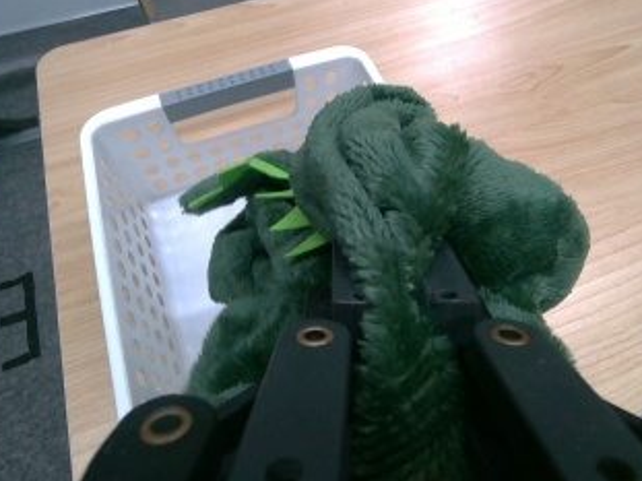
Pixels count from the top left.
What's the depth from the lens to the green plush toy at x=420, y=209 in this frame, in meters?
0.092 m.

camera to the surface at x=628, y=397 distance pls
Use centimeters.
24.0 cm.

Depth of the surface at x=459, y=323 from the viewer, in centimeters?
8.1 cm.

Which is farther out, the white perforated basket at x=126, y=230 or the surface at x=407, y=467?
The white perforated basket at x=126, y=230.

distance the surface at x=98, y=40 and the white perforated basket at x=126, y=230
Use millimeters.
244 mm.

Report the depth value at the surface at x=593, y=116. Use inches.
13.3 in.

